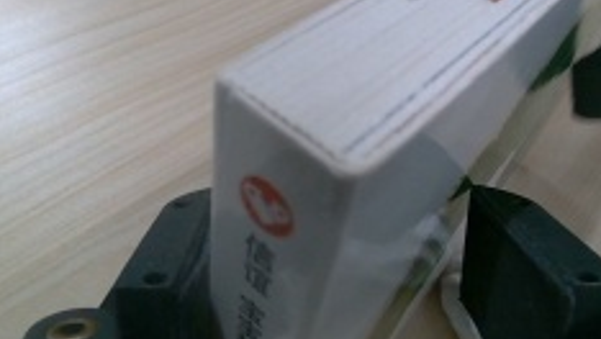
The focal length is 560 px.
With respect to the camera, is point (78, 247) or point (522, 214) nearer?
point (522, 214)

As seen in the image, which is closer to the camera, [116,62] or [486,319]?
[486,319]

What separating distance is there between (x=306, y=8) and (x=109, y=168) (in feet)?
0.487

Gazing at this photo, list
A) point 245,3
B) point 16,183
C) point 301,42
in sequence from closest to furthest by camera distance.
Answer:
point 301,42 → point 16,183 → point 245,3

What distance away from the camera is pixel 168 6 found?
0.281 metres

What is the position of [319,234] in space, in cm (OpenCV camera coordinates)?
(0.2, 0.6, 5.3)

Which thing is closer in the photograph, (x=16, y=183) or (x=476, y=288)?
(x=476, y=288)

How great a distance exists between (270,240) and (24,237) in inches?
5.79

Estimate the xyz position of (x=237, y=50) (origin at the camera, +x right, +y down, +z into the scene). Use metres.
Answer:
(-0.030, -0.056, 0.265)

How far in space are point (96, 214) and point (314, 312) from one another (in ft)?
0.477

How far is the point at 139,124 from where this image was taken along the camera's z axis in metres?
0.221

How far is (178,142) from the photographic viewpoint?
21.7 centimetres

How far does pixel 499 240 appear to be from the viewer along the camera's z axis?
0.272 ft

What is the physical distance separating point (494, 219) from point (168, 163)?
0.148 meters

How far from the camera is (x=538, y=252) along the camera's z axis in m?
0.075

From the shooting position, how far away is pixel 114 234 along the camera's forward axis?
0.183m

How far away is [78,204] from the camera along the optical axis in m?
0.189

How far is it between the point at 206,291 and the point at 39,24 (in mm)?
223

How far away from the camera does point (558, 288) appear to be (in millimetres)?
69

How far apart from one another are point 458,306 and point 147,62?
166 mm

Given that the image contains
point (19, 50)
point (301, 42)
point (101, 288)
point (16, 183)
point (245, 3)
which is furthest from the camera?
point (245, 3)

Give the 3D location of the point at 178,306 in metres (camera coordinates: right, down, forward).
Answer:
(-0.015, 0.017, 0.068)

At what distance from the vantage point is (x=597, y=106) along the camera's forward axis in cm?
14.7
